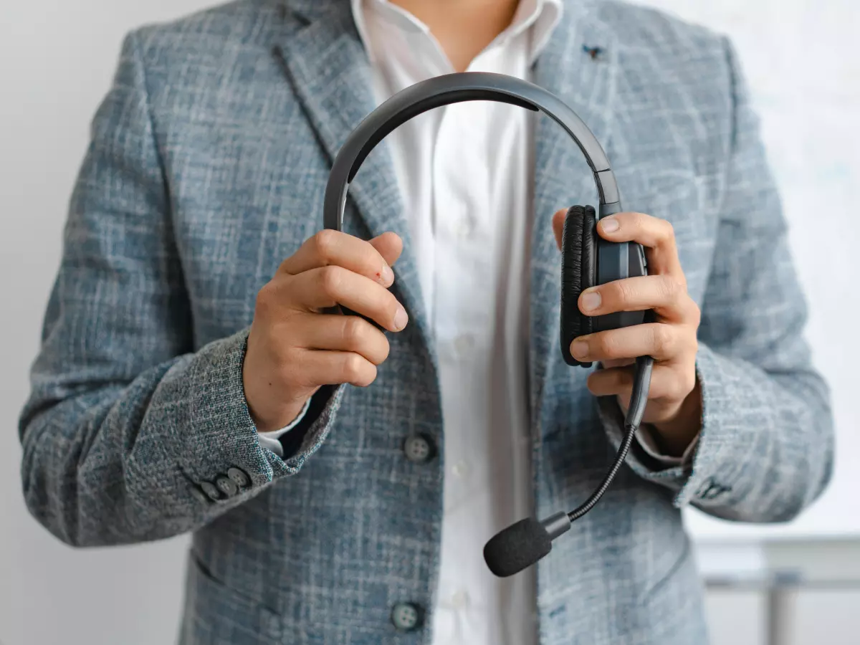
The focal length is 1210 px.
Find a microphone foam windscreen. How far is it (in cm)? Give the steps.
Position in the image: (517, 547)
Edge pixels: (486, 565), (545, 529)
Apparent size = sqrt((545 - 486)^2 + (565 - 529)^2) = 69 px
Actual size ≈ 3.8 cm
Depth = focal length * actual size / apparent size = 1210 * 3.8 / 69 = 66.6 cm
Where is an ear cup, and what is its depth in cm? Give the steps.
Position in the image: (577, 275)
Edge pixels: (572, 365), (582, 206)
Apparent size = sqrt((582 - 572)^2 + (365 - 206)^2) = 159 px
Actual size ≈ 9.1 cm
Depth = focal length * actual size / apparent size = 1210 * 9.1 / 159 = 69.3 cm
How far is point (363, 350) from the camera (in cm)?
67.6
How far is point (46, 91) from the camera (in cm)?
109.9
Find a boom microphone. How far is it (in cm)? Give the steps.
Position in the image: (547, 529)
Edge pixels: (498, 576), (653, 360)
Apparent size = sqrt((653 - 498)^2 + (576 - 360)^2) = 266 px
Actual size ≈ 15.0 cm
Depth = focal length * actual size / apparent size = 1210 * 15.0 / 266 = 68.2 cm
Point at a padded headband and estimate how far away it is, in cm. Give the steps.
Position in the image: (459, 94)
Edge pixels: (343, 143), (580, 120)
Apparent size = sqrt((580 - 343)^2 + (143 - 120)^2) = 238 px
Actual size ≈ 13.6 cm
Depth = focal length * actual size / apparent size = 1210 * 13.6 / 238 = 69.1 cm
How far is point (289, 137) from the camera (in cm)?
83.8
